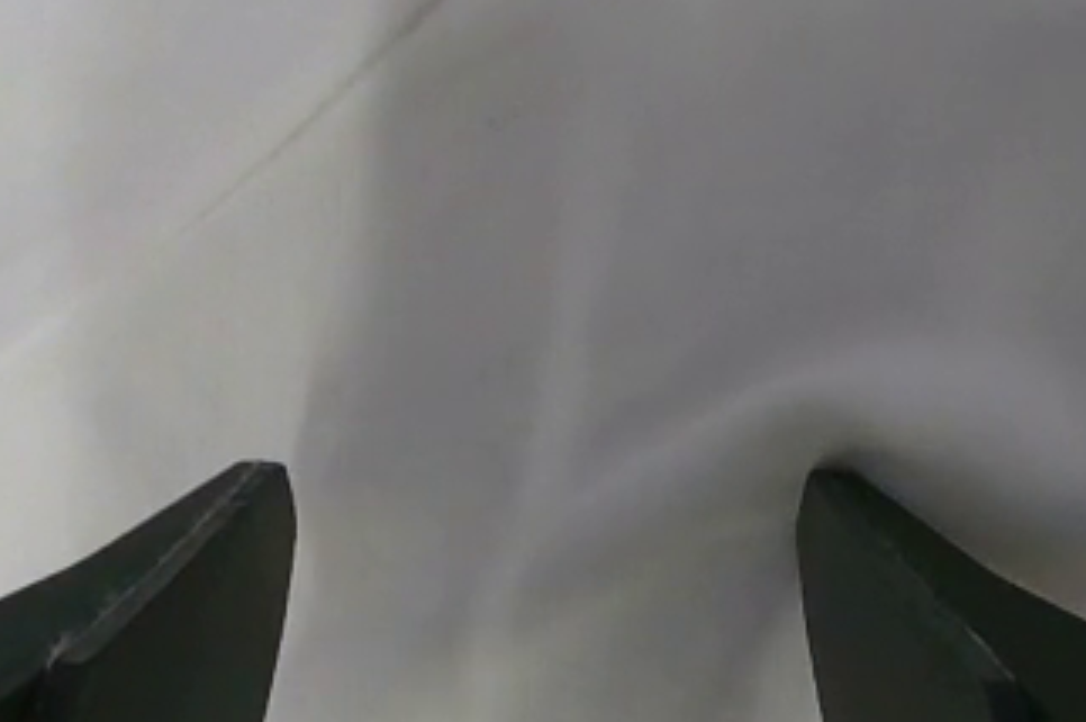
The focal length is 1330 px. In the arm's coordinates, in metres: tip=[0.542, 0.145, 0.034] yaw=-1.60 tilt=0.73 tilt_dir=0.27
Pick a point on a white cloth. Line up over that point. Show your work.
White cloth: pixel (119, 15)
Going straight down, the gripper lands at: (568, 469)
Error right in the picture: about -0.058 m
Error up in the picture: about 0.055 m
Picture right, in the arm's axes = (cos(yaw), sin(yaw)) = (cos(-1.60), sin(-1.60)) = (-0.029, -1.000)
Picture up, in the arm's axes = (-sin(yaw), cos(yaw)) = (1.000, -0.029)
Move = error right * picture right + error up * picture up = -0.058 * (-0.029, -1.000) + 0.055 * (1.000, -0.029) = (0.057, 0.056) m
Goal = tip + move = (0.542, 0.145) + (0.057, 0.056) = (0.599, 0.201) m
Distance to move = sqrt(0.057^2 + 0.056^2) = 0.080 m
Lined up already (within 0.02 m)? 0.080 >= 0.02, so no
